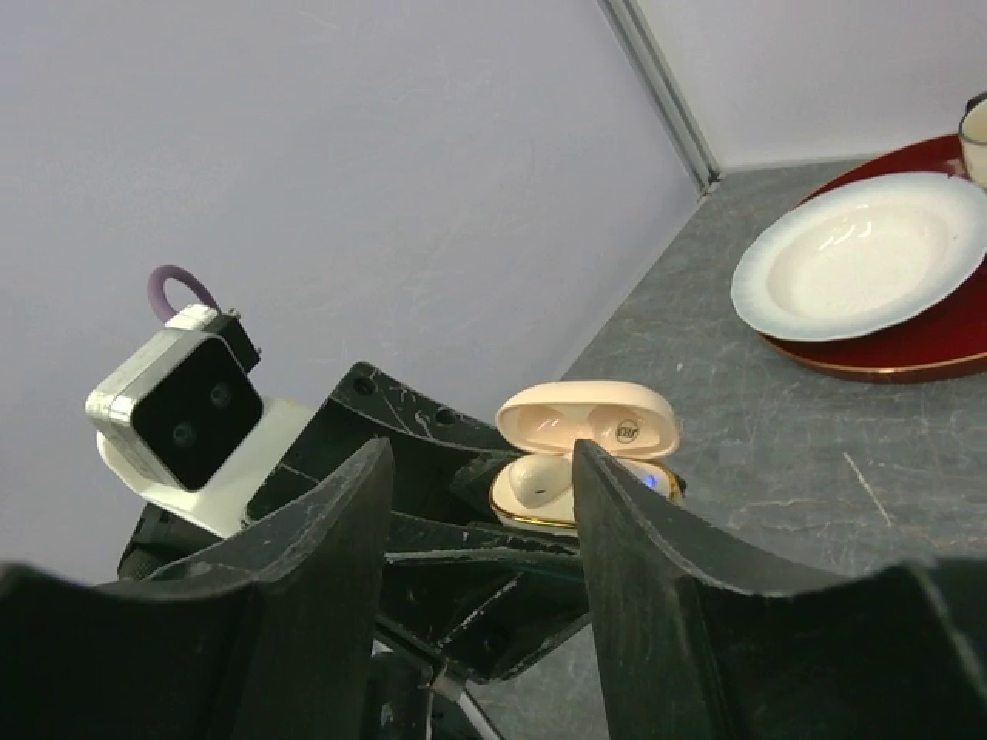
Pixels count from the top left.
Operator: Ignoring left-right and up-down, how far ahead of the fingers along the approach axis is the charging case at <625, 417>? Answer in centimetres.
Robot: 1.5
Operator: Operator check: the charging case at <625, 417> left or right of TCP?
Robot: right
